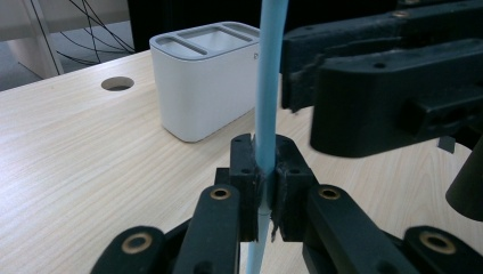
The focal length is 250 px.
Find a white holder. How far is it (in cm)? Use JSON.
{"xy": [205, 56], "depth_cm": 24.1}
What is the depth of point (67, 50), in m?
1.778
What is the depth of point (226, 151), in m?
0.306
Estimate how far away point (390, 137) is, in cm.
7.5
